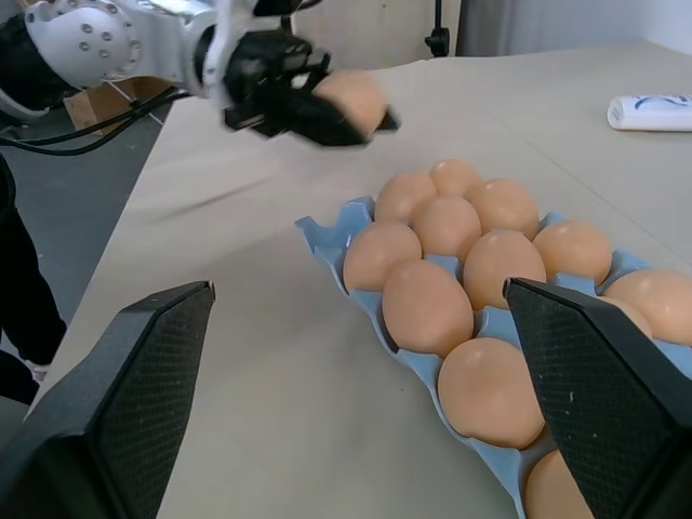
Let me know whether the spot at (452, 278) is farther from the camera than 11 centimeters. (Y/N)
Y.
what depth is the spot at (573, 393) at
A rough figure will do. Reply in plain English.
The spot at (573, 393) has a depth from the camera of 7 centimeters.
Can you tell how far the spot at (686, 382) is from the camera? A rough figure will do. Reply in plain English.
The estimated depth of the spot at (686, 382) from the camera is 6 centimeters.
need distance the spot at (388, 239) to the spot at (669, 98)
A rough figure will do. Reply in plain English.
Straight-line distance, the spot at (388, 239) to the spot at (669, 98): 42 centimeters.
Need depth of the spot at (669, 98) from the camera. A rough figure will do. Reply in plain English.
The spot at (669, 98) appears at a camera distance of 45 centimeters.
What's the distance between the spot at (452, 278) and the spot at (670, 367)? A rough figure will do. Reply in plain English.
The spot at (452, 278) and the spot at (670, 367) sit about 14 centimeters from each other.
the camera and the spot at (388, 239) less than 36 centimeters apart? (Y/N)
Y.
